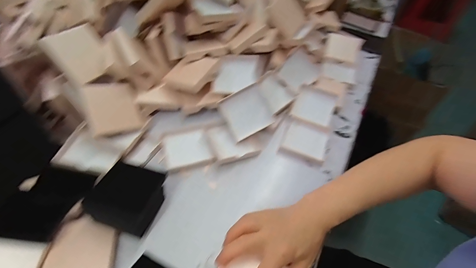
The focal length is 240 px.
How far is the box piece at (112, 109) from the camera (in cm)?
39.0
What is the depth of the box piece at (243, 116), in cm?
43.2
